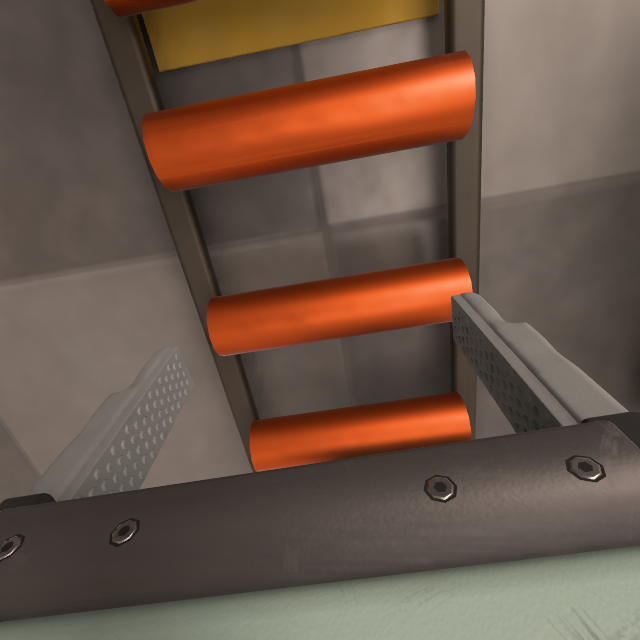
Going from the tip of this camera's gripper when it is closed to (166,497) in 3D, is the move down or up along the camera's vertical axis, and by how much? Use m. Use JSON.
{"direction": "down", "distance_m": 0.022}

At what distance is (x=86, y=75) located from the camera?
0.349 m

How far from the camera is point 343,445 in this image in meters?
0.403

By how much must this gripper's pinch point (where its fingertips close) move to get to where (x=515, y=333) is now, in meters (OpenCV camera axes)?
(0.060, -0.005, -0.043)

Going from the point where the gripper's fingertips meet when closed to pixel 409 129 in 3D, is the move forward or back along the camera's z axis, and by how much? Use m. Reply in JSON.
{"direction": "forward", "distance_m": 0.120}

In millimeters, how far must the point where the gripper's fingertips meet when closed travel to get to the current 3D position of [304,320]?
184

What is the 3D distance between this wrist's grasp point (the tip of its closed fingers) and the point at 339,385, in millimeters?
365

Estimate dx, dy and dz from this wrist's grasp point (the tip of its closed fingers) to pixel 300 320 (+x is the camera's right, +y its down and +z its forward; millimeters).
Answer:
(-16, -9, 183)

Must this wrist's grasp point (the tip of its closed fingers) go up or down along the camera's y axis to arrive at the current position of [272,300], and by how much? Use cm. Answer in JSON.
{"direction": "up", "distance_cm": 2.7}

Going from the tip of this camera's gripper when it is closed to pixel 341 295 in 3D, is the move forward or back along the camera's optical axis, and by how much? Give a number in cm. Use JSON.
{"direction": "forward", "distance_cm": 18.2}

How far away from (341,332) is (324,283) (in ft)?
0.159

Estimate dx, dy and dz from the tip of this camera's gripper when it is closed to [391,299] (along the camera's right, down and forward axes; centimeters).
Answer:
(6.6, -2.7, 17.7)

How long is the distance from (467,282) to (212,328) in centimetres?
23.3

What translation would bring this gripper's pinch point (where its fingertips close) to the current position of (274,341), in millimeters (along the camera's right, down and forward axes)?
(-41, 11, 194)

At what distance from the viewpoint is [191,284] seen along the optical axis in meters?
0.392

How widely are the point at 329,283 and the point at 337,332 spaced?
0.152 feet

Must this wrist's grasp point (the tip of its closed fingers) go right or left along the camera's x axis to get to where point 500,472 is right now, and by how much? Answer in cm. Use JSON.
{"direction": "right", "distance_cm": 2.9}

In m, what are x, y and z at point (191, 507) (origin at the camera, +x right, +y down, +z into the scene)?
(-0.021, 0.031, 0.061)

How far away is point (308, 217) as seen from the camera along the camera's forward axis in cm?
40.8

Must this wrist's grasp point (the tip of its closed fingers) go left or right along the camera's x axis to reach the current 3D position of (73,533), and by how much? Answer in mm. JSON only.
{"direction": "left", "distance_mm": 39}
